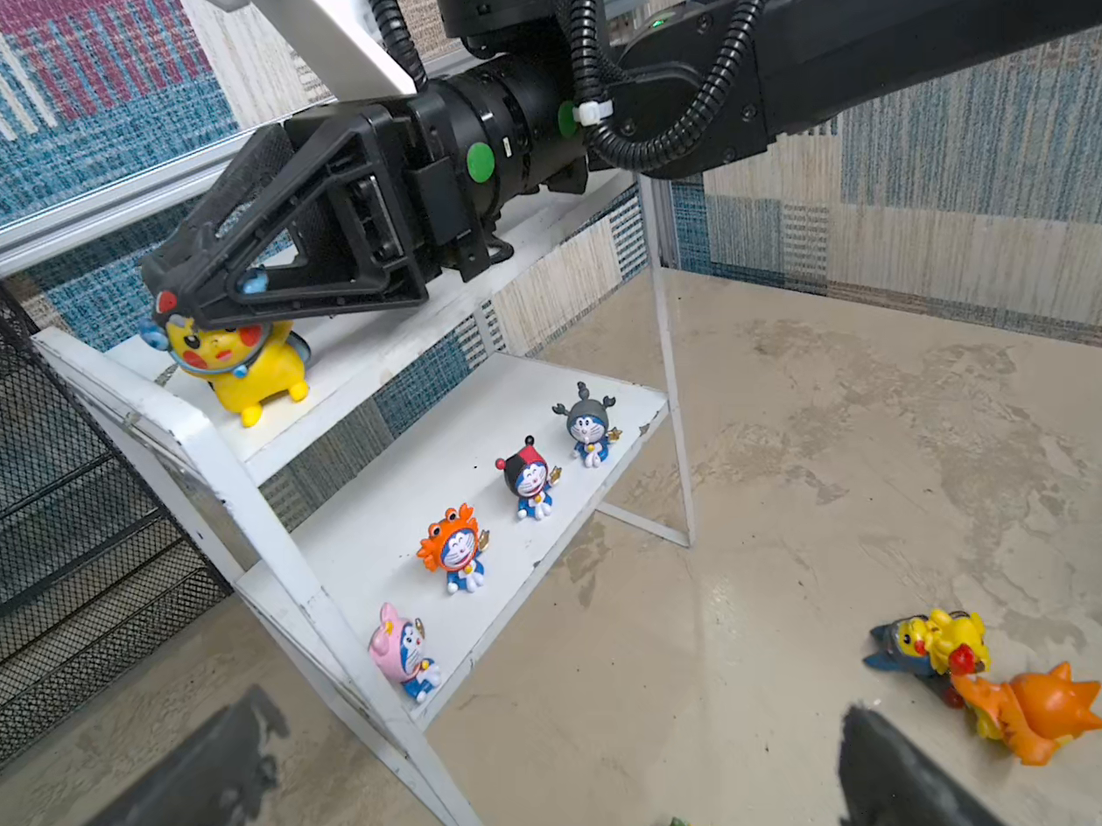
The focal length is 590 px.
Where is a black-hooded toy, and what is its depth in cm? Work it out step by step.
Pixel: (589, 414)
Edge pixels: (578, 392), (610, 452)
Size in pixels = sqrt((610 - 578)^2 + (452 - 392)^2) = 68 px
Real size ≈ 4.7 cm
Distance from the camera = focal length * real size / size in pixels = 590 * 4.7 / 68 = 40.8 cm
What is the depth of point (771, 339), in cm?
76.8
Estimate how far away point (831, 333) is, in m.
0.745
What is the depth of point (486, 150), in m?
0.250
